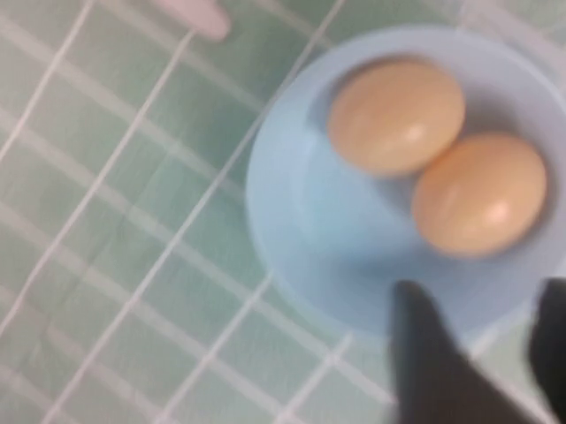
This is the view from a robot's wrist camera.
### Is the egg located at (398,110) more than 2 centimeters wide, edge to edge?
yes

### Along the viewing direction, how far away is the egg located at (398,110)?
19.4 centimeters

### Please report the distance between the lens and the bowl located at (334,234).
24.2 centimeters

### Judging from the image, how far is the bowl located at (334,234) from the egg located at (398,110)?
6.9 centimeters

